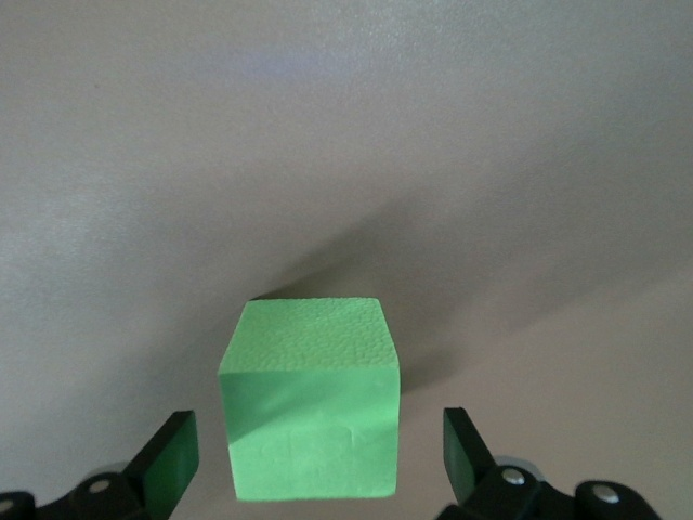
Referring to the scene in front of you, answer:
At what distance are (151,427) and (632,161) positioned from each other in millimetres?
254

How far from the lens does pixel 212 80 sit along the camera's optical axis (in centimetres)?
15.8

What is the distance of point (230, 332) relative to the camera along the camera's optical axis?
0.193 m

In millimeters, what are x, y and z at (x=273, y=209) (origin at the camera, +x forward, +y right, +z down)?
(175, -32, -22)

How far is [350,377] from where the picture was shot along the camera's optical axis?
13.3cm

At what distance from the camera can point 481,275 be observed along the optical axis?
189 millimetres

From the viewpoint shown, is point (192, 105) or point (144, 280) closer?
point (192, 105)

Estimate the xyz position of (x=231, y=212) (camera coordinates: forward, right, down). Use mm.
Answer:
(175, -49, -20)

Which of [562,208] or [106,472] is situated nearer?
[106,472]

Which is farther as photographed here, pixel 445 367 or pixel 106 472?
pixel 445 367

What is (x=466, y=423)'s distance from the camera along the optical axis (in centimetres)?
13.6

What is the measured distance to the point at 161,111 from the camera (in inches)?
6.34

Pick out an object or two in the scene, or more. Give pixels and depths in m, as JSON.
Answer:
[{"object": "green block", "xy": [311, 399], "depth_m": 0.135}]

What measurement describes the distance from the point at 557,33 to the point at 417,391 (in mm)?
166

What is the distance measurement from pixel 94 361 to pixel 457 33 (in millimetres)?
212

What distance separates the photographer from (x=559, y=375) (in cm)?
20.9

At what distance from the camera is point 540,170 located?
17.5 cm

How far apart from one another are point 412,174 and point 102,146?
124 mm
